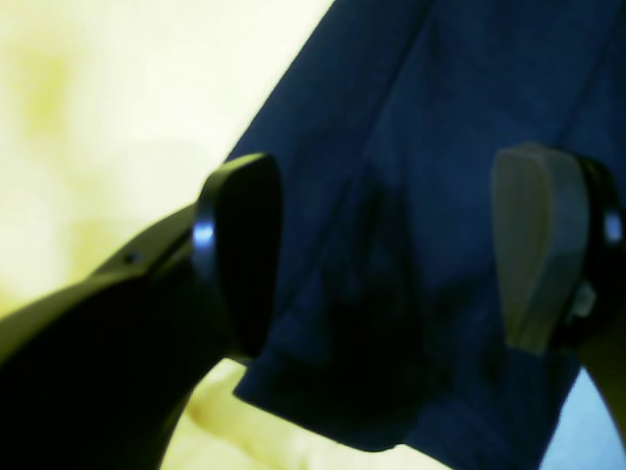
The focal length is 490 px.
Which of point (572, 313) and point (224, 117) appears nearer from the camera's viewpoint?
point (572, 313)

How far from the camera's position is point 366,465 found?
0.211 meters

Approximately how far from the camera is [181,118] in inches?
6.77

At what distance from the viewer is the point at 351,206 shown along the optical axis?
18.4cm

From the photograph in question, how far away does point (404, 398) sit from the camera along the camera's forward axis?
7.95 inches

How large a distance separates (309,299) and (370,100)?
78 millimetres

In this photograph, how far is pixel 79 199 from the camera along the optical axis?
6.71 inches

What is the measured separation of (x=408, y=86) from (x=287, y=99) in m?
0.046

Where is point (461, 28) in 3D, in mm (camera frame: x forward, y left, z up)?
(182, -58, 82)

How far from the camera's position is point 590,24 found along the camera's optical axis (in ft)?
0.633

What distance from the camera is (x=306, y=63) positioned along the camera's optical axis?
0.174 metres

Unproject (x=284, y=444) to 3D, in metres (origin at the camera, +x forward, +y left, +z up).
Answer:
(0.201, 0.010, -0.083)

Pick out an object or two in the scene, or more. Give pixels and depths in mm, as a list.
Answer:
- dark cloth (532, 46): 189 mm

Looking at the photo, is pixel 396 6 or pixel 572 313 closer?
pixel 572 313

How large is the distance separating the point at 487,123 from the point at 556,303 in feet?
0.409

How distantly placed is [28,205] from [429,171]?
0.445ft

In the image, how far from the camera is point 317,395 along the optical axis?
194 mm
